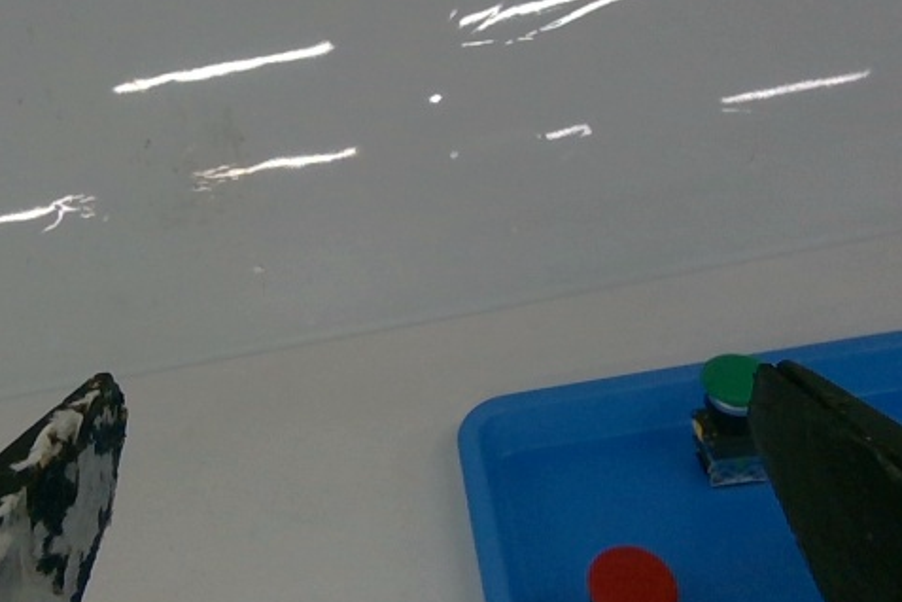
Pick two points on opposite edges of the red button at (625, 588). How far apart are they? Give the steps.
True size ≈ 3.8 cm
Edges: (589, 588), (677, 588)
Apparent size = 677 - 589 = 88 px
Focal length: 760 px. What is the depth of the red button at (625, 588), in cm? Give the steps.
Depth = focal length * true size / apparent size = 760 * 3.8 / 88 = 32.8 cm
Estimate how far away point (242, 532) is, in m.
0.491
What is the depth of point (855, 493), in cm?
8.2
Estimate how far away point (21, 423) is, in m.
0.621
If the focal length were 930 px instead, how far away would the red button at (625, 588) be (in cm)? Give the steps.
Depth = focal length * true size / apparent size = 930 * 3.8 / 88 = 40.2 cm
